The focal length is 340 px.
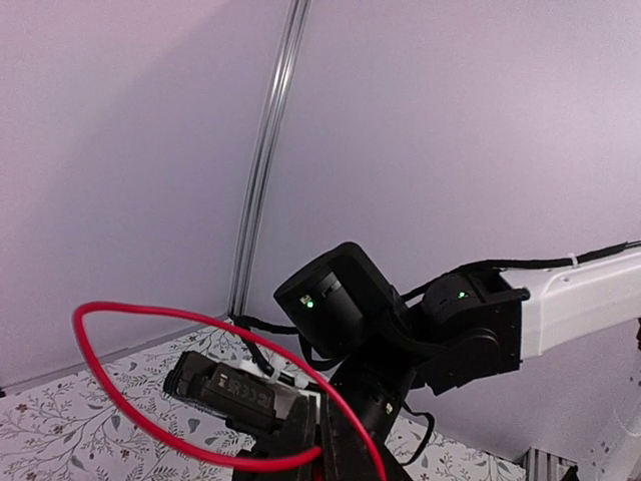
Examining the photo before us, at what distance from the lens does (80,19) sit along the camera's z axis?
318mm

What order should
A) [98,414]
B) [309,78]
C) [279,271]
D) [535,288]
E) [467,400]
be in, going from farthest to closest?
[279,271] > [309,78] > [467,400] > [98,414] > [535,288]

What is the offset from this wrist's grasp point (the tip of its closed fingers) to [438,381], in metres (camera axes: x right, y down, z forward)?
(0.078, 0.043, 0.106)

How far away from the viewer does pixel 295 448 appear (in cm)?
6.5

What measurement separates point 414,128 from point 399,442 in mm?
539

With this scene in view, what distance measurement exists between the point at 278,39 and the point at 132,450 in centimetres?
78.7

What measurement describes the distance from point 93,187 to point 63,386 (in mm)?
320

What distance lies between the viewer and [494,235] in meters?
0.513

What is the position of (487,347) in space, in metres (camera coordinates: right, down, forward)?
(0.106, 0.070, 0.188)

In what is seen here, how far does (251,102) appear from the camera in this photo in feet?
2.147

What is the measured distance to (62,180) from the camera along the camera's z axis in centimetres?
38.8

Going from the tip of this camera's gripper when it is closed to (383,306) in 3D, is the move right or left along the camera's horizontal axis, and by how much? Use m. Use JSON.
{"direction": "right", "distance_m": 0.043}

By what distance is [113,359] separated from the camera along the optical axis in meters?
0.519

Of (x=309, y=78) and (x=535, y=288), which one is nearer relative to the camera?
(x=535, y=288)

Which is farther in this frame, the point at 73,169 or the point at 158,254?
the point at 158,254

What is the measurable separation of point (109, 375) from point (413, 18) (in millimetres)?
832

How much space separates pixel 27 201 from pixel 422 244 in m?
0.626

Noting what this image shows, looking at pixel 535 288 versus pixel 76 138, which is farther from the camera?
pixel 76 138

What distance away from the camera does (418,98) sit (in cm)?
55.3

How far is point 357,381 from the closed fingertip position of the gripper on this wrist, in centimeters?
13.1

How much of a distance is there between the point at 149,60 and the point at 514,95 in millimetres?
585

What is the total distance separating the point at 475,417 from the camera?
0.545m

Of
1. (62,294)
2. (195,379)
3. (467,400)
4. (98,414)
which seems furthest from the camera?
(467,400)

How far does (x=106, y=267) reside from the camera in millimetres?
495

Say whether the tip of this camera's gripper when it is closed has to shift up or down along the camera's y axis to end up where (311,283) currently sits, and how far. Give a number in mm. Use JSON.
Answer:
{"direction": "up", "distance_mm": 22}

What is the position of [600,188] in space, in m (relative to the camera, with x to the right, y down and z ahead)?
(0.449, -0.075, 0.410)

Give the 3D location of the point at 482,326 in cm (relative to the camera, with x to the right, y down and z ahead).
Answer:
(10.5, 5.8, 19.6)
